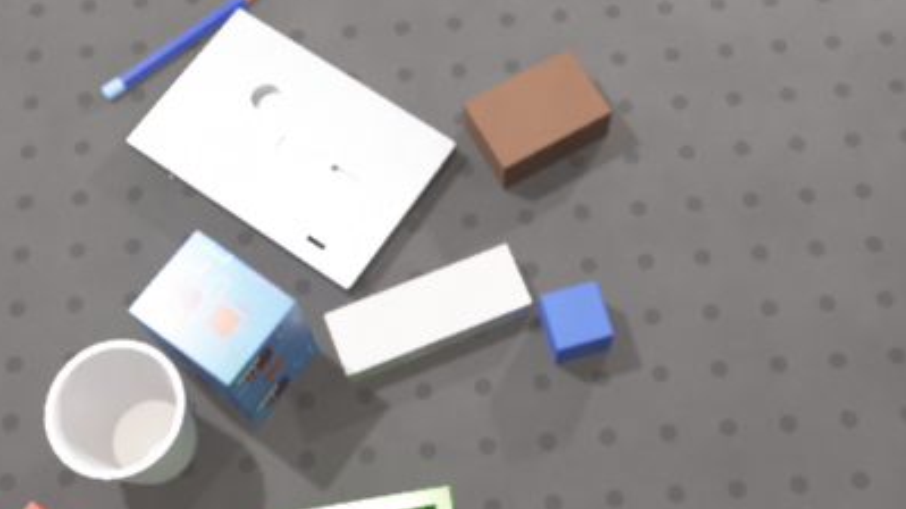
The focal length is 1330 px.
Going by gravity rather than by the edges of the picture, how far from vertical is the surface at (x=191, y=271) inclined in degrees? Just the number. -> 90
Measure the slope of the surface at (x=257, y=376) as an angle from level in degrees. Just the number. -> 90
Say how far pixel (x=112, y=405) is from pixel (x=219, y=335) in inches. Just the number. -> 4.2
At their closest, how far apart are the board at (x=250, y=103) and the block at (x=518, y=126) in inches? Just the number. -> 0.5
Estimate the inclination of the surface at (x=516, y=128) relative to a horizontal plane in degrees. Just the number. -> 0
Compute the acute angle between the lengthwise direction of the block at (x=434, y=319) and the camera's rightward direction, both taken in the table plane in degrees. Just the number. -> 22
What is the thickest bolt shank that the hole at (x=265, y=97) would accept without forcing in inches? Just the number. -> 0.8
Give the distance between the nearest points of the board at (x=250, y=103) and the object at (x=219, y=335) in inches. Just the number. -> 1.4
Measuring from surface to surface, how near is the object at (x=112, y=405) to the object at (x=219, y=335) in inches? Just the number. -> 0.3
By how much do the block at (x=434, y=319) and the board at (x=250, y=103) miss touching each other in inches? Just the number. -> 0.4
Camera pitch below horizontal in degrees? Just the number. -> 71
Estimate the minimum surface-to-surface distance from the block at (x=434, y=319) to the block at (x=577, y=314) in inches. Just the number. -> 0.2
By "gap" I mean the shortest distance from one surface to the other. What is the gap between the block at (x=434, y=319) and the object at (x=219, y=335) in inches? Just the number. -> 0.4
